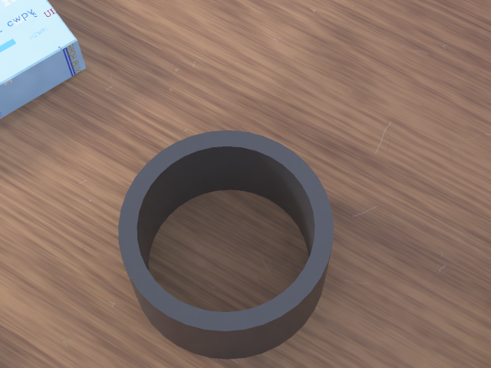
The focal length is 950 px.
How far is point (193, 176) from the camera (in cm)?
44.0
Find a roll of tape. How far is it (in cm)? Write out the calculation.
Pixel: (221, 172)
Edge pixels: (189, 136), (271, 349)
Apparent size = √((271 − 189)² + (349 − 136)²) = 228 px
Physical size ≈ 10.2 cm
Distance from the camera = focal length × physical size ÷ apparent size = 950 × 10.2 ÷ 228 = 42.5 cm
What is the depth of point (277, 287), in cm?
44.2
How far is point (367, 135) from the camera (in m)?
0.475
